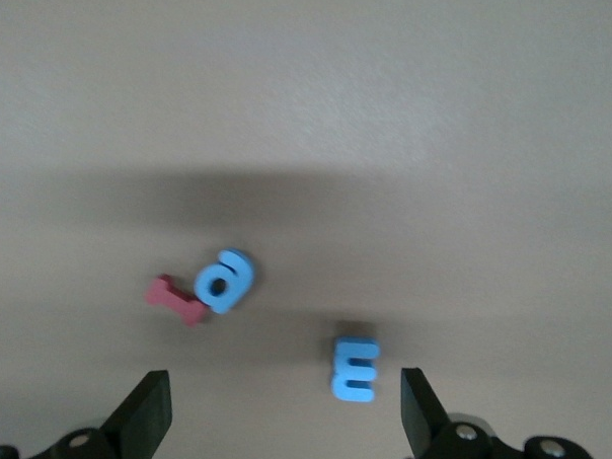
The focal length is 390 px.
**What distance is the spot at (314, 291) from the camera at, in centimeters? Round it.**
22 cm.

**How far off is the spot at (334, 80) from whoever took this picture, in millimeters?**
197 mm.

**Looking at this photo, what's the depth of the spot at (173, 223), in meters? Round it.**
0.21 m.

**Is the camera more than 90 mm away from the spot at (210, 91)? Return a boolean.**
True

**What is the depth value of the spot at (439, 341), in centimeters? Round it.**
22 cm.

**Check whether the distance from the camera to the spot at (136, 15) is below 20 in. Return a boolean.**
True

